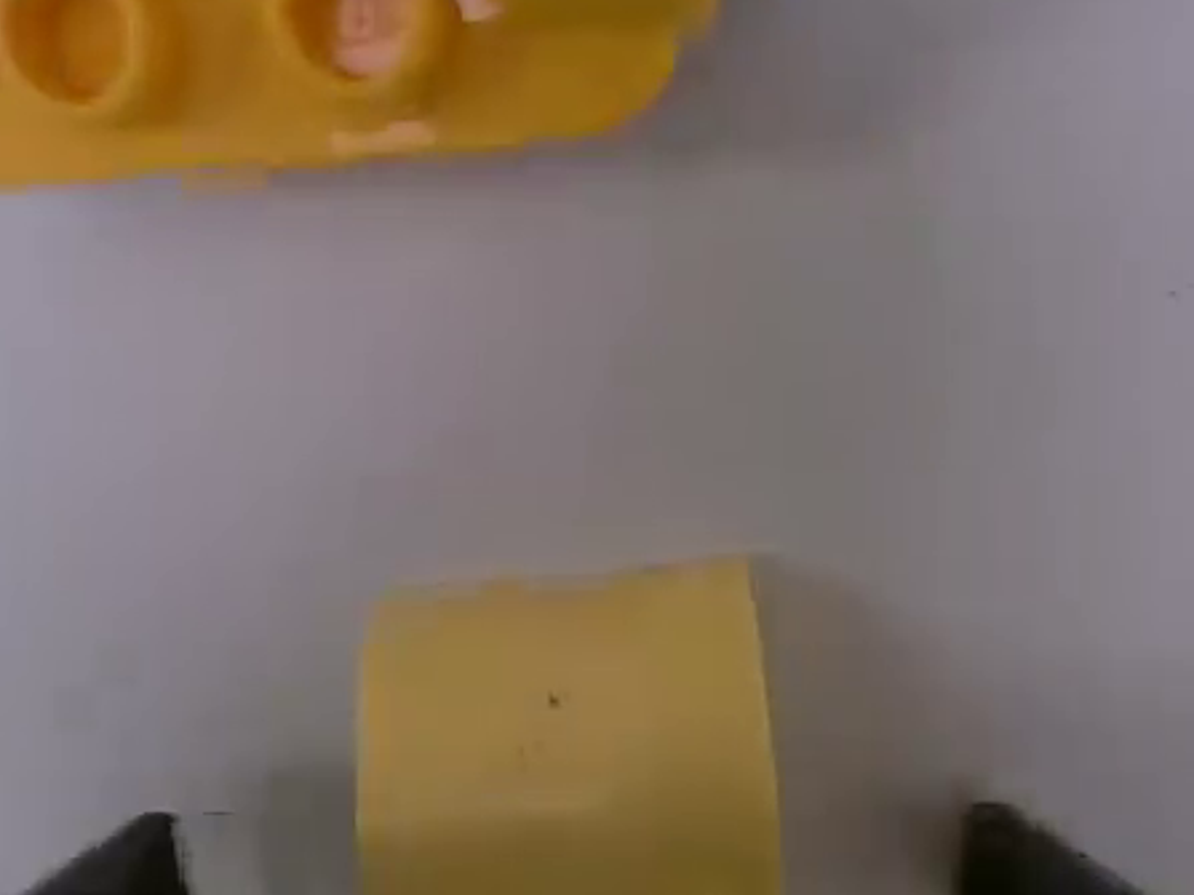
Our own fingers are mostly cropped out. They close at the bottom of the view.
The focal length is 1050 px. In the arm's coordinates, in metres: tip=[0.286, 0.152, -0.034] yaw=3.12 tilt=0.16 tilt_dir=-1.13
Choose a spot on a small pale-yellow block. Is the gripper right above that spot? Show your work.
Small pale-yellow block: pixel (572, 754)
Where the gripper would land: (577, 869)
Error right in the picture ≈ 0.002 m
Error up in the picture ≈ 0.022 m
Picture right, in the arm's axes = (cos(yaw), sin(yaw)) = (cos(3.12), sin(3.12)) = (-1.000, 0.022)
Picture up, in the arm's axes = (-sin(yaw), cos(yaw)) = (-0.022, -1.000)
Move = error right × picture right + error up × picture up = 0.002 × (-1.000, 0.022) + 0.022 × (-0.022, -1.000) = (-0.002, -0.022) m
New position = tip + move = (0.286, 0.152) + (-0.002, -0.022) = (0.284, 0.130) m
Distance to move = √((-0.002)² + (-0.022)²) = 0.022 m
Lined up (within 0.02 m)? 0.022 ≥ 0.02, so no
